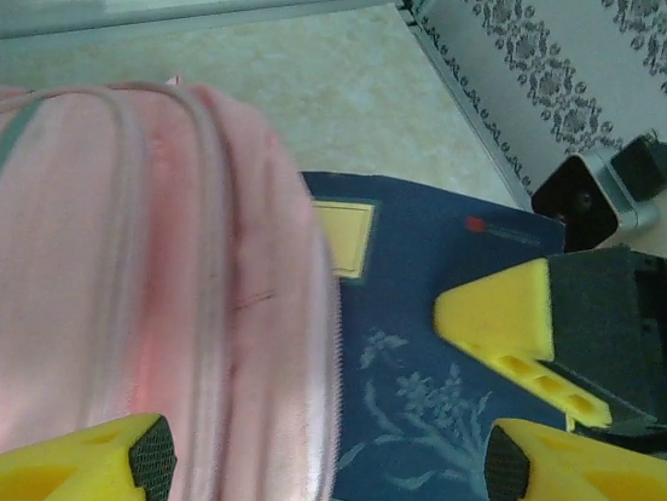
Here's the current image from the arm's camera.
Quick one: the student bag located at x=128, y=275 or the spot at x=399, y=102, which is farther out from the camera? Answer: spot at x=399, y=102
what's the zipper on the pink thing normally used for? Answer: it's used to open and close it.
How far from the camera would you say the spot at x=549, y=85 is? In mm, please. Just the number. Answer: 632
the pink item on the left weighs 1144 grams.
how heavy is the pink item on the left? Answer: 1144 grams
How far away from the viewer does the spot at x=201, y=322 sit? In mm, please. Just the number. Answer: 152
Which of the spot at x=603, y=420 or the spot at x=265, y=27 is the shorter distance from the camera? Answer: spot at x=603, y=420
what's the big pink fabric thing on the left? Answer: bag
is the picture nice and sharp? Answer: no, it's a bit soft and grainy.
